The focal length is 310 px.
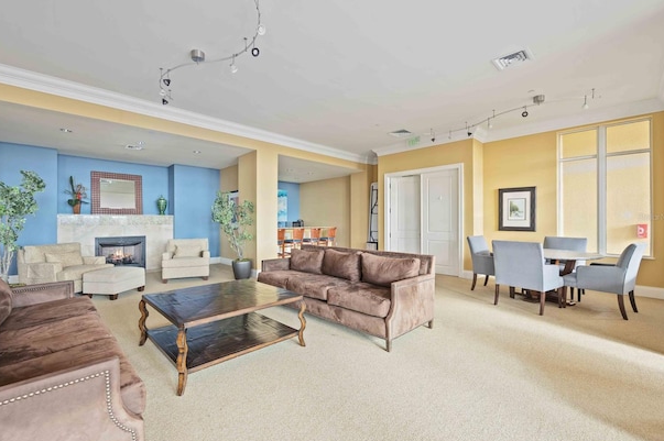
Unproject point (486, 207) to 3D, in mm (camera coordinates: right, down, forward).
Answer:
(3118, -271, 6297)

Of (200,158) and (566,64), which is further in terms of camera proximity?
(200,158)

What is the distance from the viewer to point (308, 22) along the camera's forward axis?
2.68 meters

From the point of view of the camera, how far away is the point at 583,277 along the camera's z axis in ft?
12.7

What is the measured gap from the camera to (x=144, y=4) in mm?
2439

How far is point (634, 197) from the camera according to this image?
483cm

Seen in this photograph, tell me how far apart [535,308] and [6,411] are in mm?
4905

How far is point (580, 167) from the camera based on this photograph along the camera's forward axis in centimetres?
532

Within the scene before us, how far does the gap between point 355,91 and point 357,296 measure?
2.74m

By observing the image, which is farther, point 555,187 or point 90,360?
point 555,187

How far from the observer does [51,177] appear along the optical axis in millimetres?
5687

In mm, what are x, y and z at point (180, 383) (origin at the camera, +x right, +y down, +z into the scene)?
(-1025, 1097, 2059)

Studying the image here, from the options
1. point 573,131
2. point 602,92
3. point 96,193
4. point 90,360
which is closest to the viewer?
point 90,360

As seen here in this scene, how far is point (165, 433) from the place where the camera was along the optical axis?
168 centimetres

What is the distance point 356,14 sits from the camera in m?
2.61

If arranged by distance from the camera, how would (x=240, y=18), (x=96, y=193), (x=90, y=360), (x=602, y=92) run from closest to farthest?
(x=90, y=360)
(x=240, y=18)
(x=602, y=92)
(x=96, y=193)

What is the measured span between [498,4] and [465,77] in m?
1.26

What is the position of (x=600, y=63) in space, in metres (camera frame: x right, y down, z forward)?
(2.97, -1.75, 3.45)

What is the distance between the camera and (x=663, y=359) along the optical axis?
8.76 feet

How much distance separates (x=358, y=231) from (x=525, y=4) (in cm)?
658

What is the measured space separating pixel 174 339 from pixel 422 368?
2059mm

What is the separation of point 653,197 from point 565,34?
11.1 ft
